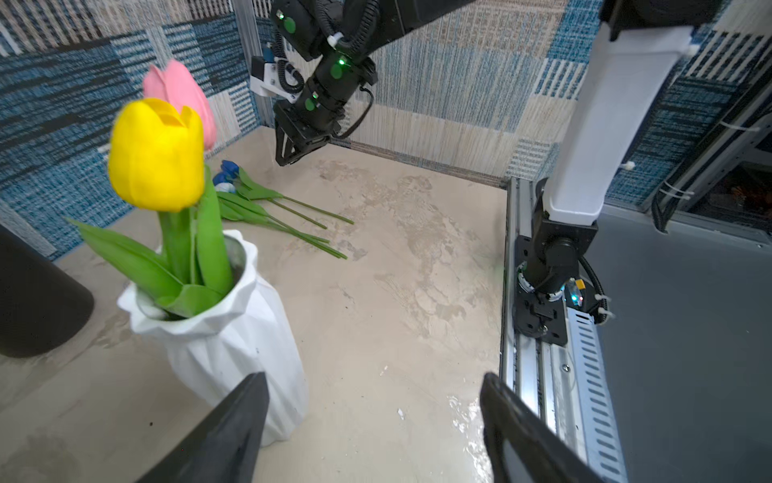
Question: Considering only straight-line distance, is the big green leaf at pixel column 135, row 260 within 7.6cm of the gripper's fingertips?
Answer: No.

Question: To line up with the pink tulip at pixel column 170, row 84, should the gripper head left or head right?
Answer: Left.

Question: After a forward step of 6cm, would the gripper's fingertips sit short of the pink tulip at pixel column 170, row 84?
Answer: Yes.

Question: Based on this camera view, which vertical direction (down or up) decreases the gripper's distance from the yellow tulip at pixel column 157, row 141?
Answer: Up.

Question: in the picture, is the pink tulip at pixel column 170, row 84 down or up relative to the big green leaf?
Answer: Up.

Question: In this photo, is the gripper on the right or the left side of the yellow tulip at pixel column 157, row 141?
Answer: Right.

